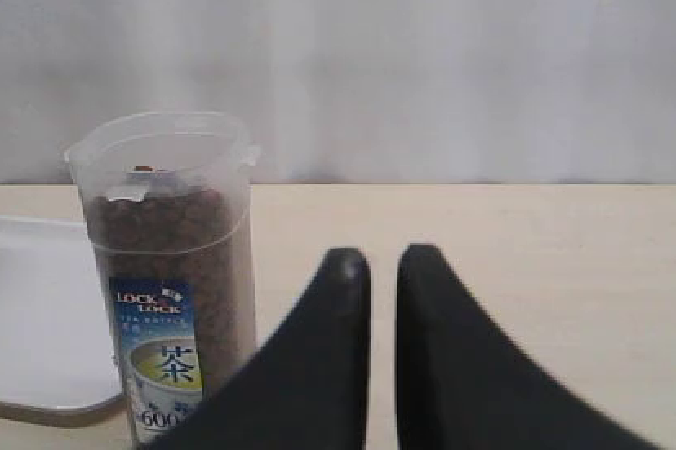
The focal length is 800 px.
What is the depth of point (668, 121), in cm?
70.8
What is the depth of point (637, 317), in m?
0.537
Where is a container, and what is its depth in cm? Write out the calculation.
Location: (170, 268)
Edge pixels: (102, 287), (250, 254)
Size in pixels = √((250 − 102)² + (287 − 254)²) = 152 px
True size ≈ 7.0 cm
Depth = focal length × true size / size in pixels = 800 × 7.0 / 152 = 36.8 cm
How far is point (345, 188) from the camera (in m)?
0.744
